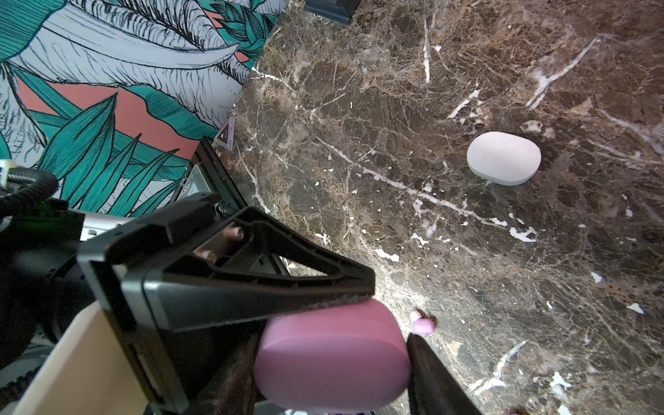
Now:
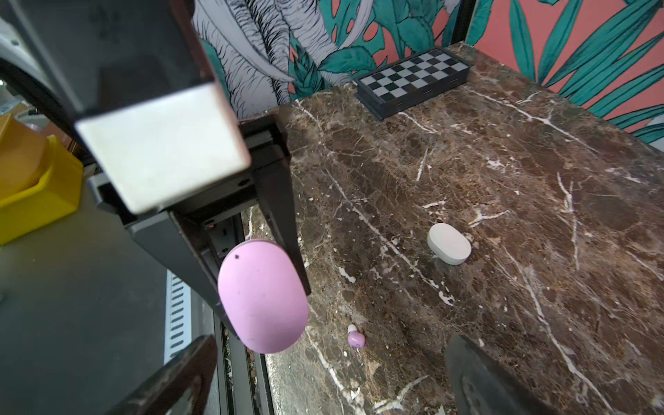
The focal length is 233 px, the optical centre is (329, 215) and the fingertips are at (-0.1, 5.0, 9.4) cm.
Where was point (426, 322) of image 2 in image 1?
[504, 277]
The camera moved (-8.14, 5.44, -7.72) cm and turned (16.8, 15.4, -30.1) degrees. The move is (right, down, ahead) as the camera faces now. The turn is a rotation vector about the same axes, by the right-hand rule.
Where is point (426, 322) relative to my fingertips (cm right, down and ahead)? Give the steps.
Same point in image 1: (504, 277)
Lens distortion: small
With the camera's turn undone = (504, 277) rotated by (-16.8, -15.4, 30.1) degrees = (373, 413)
Parallax in y = 413 - 322 = 91 px
Pixels from centre = 413 - 215 = 198 px
Depth = (focal length * move down - pixels from centre * move ahead) / parallax = (233 * 5.44 - 198 * (-7.72)) / 91 = (1267.52 - (-1528.56)) / 91 = 2796.08 / 91 = 30.7 cm
Right of the camera ~ 12.8 cm
Down from the camera ~ 13.3 cm
From the fingertips = (right, down, depth) - fingertips = (12.8, 13.3, 30.7) - (-0.1, 5.0, 9.4) = (12.9, 8.3, 21.3) cm
Is that point where the fingertips would close? no
